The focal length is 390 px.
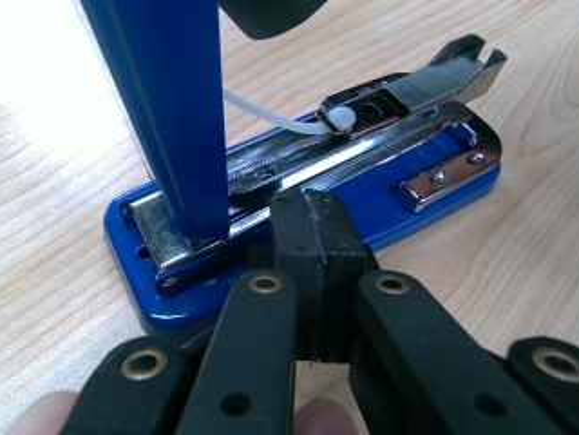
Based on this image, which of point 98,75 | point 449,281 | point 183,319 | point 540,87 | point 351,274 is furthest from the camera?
point 540,87

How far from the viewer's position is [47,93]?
0.156 metres

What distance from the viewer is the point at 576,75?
0.643 feet

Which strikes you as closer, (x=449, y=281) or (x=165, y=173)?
(x=165, y=173)

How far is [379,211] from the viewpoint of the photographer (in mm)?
124

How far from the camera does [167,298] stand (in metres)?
0.101

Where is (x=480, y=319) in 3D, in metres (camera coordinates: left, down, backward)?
(-0.056, 0.030, -0.119)

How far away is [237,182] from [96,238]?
0.053 metres

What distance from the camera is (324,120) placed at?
117mm

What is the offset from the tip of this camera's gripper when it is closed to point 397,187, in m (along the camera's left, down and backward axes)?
(-0.032, -0.012, -0.017)

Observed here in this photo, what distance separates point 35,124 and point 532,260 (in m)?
0.186

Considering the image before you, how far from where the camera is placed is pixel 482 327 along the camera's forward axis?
118 mm

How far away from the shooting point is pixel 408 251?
130 millimetres

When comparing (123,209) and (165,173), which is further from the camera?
(123,209)

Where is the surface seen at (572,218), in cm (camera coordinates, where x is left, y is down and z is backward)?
(-10.0, 0.0, -14.5)

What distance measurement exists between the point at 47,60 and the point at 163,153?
142 mm

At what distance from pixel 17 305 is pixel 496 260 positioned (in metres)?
0.147

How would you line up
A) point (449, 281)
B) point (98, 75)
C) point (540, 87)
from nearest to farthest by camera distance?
point (449, 281) → point (98, 75) → point (540, 87)

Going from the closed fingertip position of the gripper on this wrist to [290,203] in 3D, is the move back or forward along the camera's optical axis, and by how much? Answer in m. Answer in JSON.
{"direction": "back", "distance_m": 0.029}

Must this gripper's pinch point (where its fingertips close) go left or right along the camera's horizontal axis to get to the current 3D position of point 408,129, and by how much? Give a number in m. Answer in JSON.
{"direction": "right", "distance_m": 0.034}

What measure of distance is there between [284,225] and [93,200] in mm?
87

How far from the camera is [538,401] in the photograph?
1.61 inches

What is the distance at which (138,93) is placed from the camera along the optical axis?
5.9 cm

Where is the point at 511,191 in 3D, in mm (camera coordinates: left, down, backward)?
(-81, -10, -149)

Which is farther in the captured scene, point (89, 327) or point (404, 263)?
point (404, 263)

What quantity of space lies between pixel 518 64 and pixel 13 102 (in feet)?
0.753

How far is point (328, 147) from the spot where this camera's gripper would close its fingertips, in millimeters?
24
